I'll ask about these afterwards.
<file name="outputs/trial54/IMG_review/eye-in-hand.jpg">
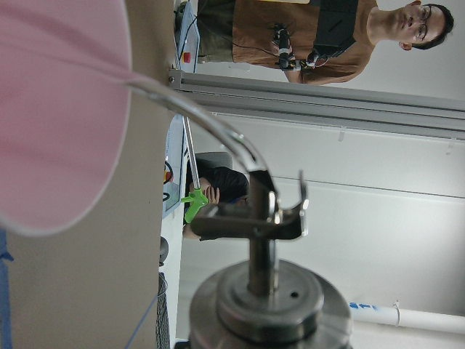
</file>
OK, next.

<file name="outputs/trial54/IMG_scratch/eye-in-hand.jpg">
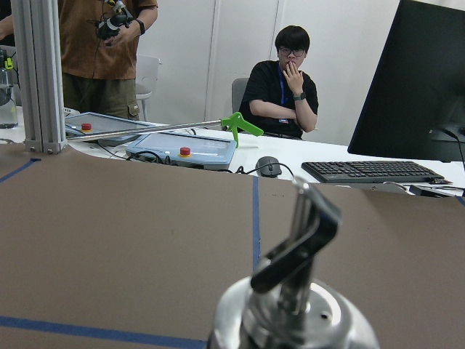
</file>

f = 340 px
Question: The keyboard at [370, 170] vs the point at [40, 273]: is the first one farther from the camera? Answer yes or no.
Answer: Yes

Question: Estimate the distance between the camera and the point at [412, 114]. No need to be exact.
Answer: 73 centimetres

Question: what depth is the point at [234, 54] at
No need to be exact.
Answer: 239 centimetres

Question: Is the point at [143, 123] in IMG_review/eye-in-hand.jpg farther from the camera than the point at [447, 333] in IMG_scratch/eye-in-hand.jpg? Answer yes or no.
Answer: Yes

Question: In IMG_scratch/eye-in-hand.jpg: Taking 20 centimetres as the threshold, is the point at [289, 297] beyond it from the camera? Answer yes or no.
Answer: No

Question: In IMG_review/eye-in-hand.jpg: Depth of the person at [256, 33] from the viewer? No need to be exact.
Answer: 148 centimetres

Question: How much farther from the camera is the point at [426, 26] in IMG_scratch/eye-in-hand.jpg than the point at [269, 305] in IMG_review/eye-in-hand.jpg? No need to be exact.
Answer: 46 centimetres

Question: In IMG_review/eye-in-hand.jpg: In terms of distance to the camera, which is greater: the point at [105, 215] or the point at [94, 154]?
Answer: The point at [105, 215]

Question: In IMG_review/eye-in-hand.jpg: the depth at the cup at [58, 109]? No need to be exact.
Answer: 11 centimetres

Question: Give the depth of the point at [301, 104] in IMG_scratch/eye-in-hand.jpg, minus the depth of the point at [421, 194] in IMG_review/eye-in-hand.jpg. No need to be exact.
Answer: -55 centimetres

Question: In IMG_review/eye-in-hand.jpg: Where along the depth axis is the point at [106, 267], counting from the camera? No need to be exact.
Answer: 41 centimetres

